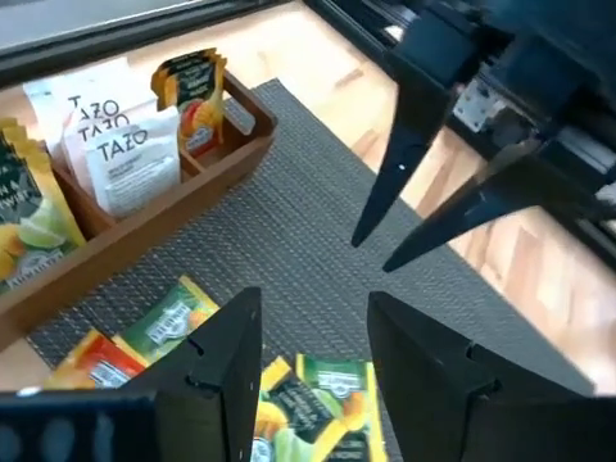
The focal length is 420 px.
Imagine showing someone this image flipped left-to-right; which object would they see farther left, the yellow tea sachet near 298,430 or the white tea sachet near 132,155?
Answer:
The yellow tea sachet.
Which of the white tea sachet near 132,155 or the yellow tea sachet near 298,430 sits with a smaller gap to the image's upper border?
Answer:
The white tea sachet.
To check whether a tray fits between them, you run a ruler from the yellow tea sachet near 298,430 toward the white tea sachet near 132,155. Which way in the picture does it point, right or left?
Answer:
Left.
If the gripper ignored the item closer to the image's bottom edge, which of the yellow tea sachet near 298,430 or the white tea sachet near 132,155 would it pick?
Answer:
The white tea sachet.
